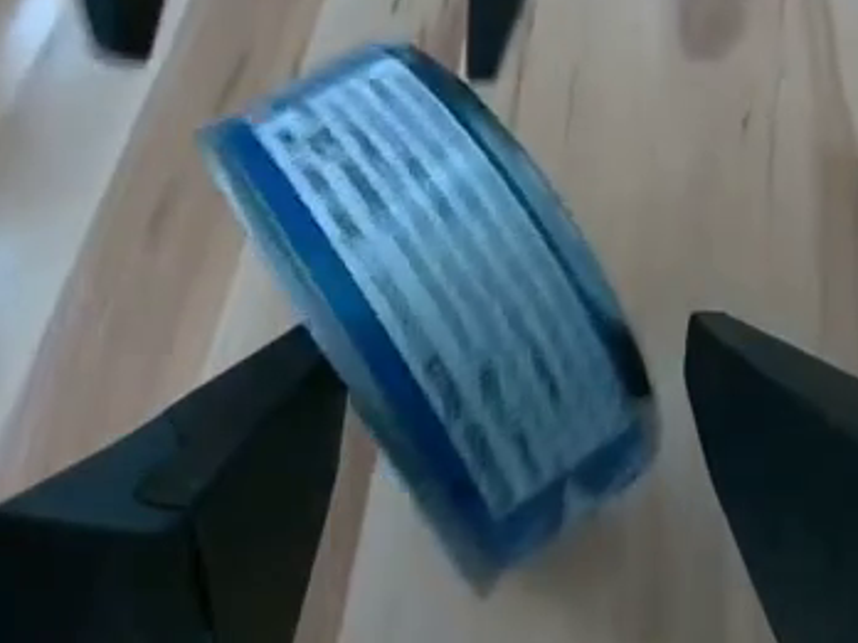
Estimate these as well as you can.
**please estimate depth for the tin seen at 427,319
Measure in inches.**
About 3.5 in from the camera.

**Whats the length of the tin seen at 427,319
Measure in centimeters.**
6.6 cm, roughly.

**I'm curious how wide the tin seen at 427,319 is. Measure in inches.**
1.3 in wide.

